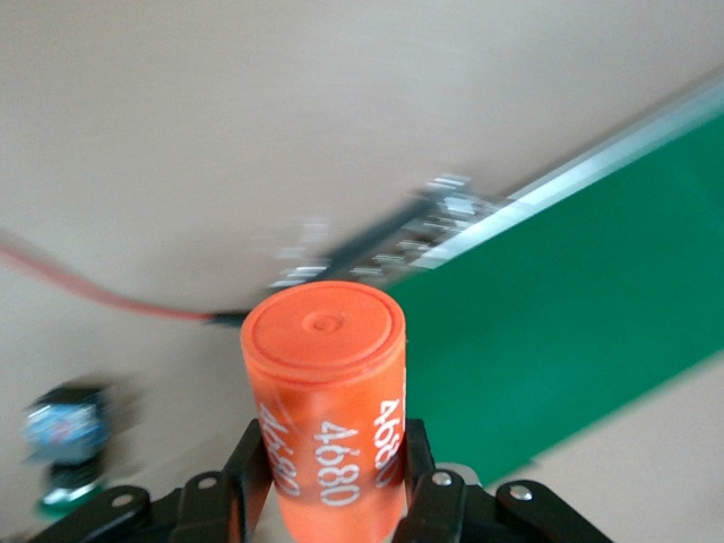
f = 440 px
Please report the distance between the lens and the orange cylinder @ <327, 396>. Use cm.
10.9cm
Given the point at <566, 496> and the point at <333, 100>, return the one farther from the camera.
The point at <566, 496>
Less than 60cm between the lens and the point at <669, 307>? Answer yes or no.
Yes
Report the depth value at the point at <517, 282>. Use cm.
24.3cm
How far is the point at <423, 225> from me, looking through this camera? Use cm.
24.8cm
